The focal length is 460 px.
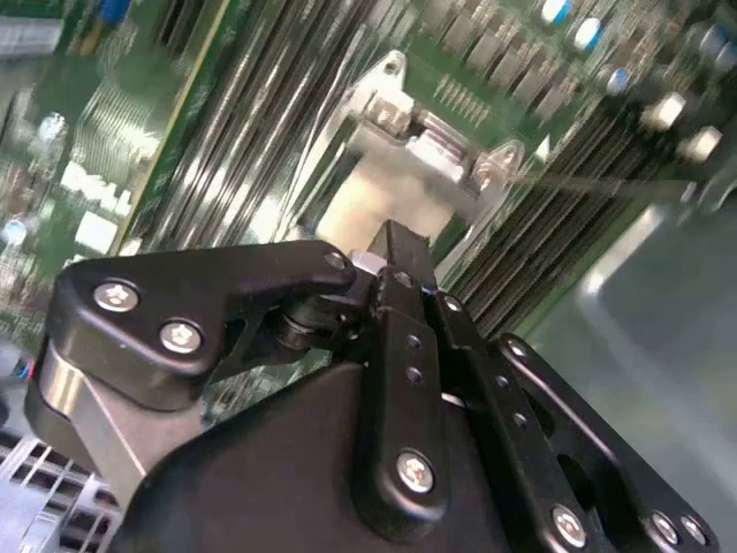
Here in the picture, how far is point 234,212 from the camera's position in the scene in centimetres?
18.1

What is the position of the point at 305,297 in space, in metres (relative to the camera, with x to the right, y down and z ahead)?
(-0.014, 0.006, 0.107)

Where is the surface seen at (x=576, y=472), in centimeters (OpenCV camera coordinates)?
(4.6, 4.3, 9.8)

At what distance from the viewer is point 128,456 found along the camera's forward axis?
2.37 inches

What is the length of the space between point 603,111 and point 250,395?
0.200 meters

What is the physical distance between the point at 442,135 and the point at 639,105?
6.7 centimetres

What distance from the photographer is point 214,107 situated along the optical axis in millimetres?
162

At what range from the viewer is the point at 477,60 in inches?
6.21

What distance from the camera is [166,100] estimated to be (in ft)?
0.535

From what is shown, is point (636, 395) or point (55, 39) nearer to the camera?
point (55, 39)

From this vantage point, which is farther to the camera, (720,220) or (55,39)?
(720,220)

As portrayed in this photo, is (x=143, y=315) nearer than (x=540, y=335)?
Yes

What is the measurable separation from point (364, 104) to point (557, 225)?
95mm

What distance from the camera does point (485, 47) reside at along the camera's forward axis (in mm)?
156

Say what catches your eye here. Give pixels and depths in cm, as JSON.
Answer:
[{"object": "cpu", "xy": [374, 202], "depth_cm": 17.5}]

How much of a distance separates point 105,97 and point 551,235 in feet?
0.593

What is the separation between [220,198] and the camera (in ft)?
0.585

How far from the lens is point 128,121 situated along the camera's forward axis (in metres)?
0.165
